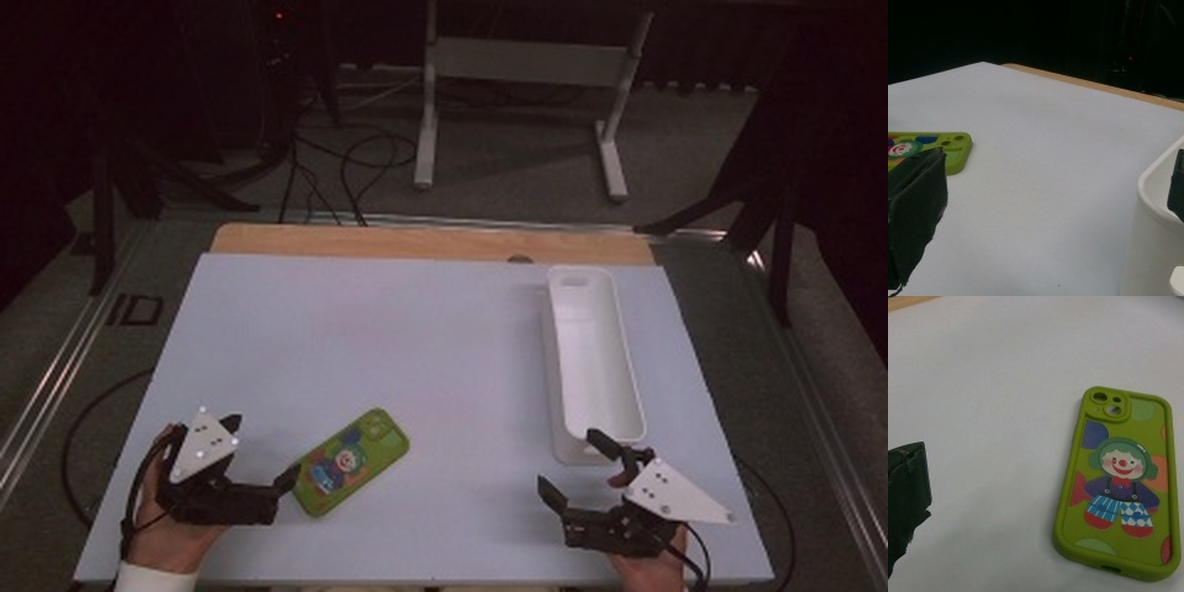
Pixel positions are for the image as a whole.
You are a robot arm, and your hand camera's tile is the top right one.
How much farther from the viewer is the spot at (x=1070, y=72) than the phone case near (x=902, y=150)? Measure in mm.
1351mm.
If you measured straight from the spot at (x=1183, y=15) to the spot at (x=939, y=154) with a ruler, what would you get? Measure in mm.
1741mm.
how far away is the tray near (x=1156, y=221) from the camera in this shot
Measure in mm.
114mm.
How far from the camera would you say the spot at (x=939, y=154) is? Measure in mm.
88mm.
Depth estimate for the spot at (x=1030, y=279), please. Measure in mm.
186mm.
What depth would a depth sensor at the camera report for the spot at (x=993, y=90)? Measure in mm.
516mm.
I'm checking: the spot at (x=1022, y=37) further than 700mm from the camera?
Yes.
